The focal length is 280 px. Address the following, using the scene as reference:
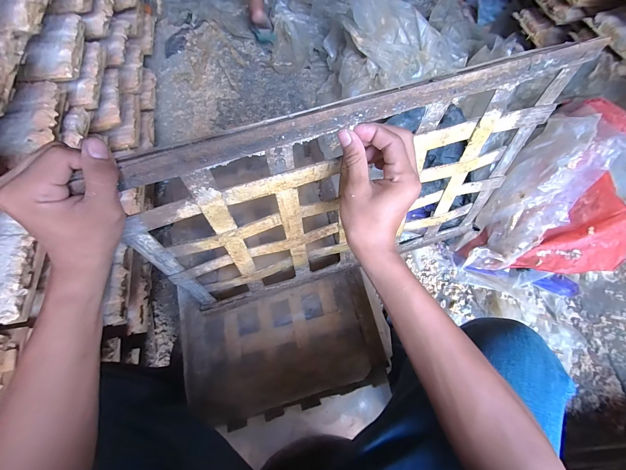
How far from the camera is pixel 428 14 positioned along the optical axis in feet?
3.90

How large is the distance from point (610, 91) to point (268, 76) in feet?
3.69

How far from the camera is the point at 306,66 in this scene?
1.17 metres

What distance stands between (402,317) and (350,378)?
235 mm

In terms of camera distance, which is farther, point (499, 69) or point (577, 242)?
point (577, 242)

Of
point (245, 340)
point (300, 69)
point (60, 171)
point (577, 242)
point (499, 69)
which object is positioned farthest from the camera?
point (300, 69)

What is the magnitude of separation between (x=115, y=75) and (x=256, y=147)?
0.84m

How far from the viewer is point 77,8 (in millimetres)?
699

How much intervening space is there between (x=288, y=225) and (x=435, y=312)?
0.669 feet

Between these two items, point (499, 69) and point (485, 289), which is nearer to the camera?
point (499, 69)

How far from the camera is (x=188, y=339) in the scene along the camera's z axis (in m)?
0.46

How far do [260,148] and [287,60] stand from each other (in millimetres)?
1150

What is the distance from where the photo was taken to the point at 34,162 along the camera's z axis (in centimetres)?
19.7

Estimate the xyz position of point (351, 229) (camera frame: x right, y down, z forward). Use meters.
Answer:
(0.038, -0.005, 0.271)

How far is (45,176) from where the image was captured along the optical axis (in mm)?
196

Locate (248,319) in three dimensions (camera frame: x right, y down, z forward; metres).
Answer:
(-0.114, 0.151, 0.493)

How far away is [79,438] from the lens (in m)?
0.23

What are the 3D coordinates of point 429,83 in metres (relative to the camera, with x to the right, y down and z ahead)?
(0.103, -0.135, 0.247)

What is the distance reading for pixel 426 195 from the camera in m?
0.42

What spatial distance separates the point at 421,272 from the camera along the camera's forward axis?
0.81m

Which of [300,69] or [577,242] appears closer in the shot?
[577,242]

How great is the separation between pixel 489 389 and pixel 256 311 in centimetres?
36.4

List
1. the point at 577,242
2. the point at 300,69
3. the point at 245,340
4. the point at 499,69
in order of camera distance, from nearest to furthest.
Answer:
the point at 499,69
the point at 245,340
the point at 577,242
the point at 300,69
